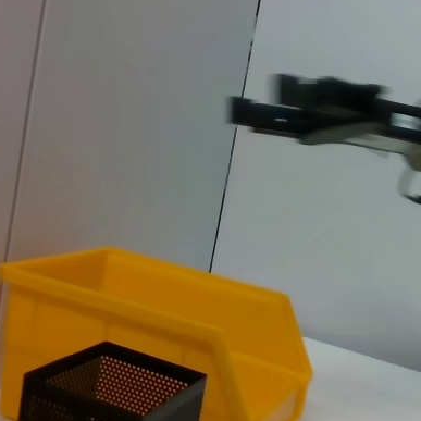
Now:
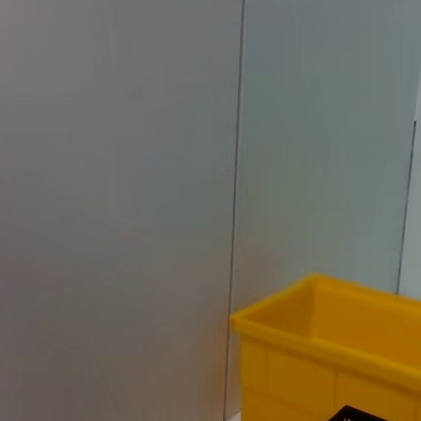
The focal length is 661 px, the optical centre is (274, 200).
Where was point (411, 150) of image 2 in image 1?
[230, 155]
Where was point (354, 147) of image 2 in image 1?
[168, 133]
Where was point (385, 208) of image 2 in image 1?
[198, 206]
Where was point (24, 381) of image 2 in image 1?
out of view
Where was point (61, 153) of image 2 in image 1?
out of view
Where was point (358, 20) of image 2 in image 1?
[181, 6]
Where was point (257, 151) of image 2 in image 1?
[55, 103]
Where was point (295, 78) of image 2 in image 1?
[106, 41]
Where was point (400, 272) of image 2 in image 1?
hidden
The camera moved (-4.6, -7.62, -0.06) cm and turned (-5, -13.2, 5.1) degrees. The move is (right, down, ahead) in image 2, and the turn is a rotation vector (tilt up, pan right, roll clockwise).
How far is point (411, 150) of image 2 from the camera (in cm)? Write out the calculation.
Same point in image 1: (230, 155)
Lens distortion: small
Corrected for the turn = (230, 155) rotated by (5, 13.2, -5.1) degrees = (377, 93)
Shift in y = 93 - 150 = -57 px
Pixels from centre = 93 - 200 = -107 px
Depth = (focal length × move down - pixels from centre × move ahead) / shift = (661 × (-7.62) - (-107) × (-0.06)) / (-57) = (-5036.82 - 6.42) / (-57) = -5043.24 / (-57) = 88.5 cm
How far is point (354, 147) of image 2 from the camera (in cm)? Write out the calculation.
Same point in image 1: (168, 133)
Lens distortion: small
Corrected for the turn = (168, 133) rotated by (5, 13.2, -5.1) degrees = (313, 78)
Shift in y = 78 - 147 = -69 px
Pixels from centre = 78 - 200 = -122 px
Depth = (focal length × move down - pixels from centre × move ahead) / shift = (661 × (-7.62) - (-122) × (-0.06)) / (-69) = (-5036.82 - 7.32) / (-69) = -5044.14 / (-69) = 73.1 cm
